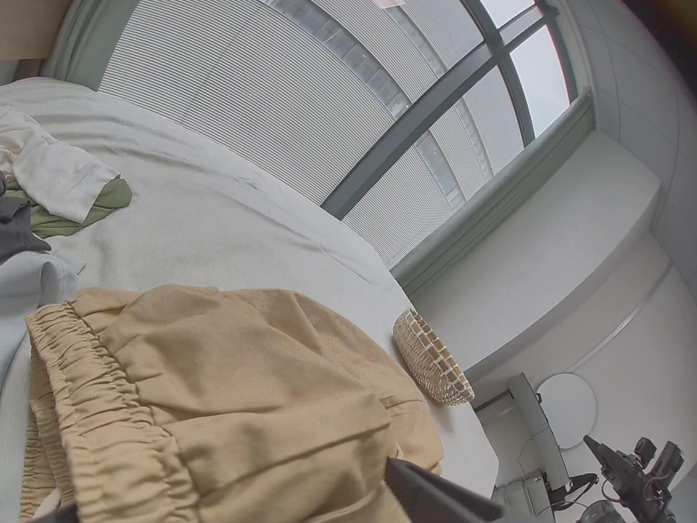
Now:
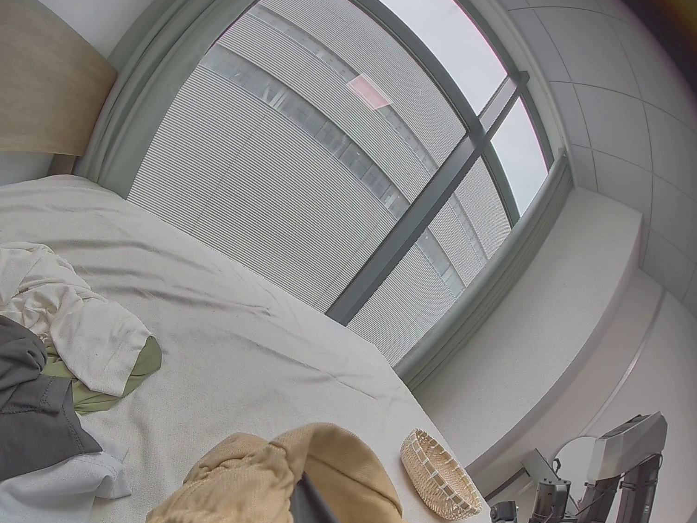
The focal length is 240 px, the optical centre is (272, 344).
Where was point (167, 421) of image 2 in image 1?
[133, 245]
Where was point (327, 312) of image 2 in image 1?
[321, 205]
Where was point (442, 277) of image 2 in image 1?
[441, 184]
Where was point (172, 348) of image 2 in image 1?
[144, 193]
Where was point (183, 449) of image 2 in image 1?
[149, 271]
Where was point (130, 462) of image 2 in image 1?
[86, 275]
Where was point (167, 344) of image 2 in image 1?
[139, 189]
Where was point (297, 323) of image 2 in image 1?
[286, 203]
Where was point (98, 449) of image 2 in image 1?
[46, 248]
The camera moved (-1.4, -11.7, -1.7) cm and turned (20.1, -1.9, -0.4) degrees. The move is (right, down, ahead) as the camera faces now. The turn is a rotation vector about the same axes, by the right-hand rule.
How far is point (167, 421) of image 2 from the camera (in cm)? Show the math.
In image 1: (133, 245)
Lens distortion: too large to triangulate
Estimated depth ~ 27.1 cm
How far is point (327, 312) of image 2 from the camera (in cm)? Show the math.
In image 1: (321, 205)
Lens distortion: too large to triangulate
Estimated depth ~ 152.9 cm
